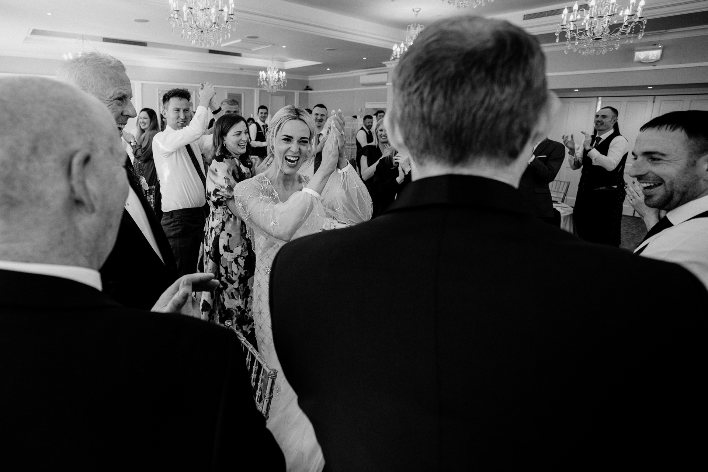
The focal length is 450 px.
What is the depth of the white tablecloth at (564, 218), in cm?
535.2
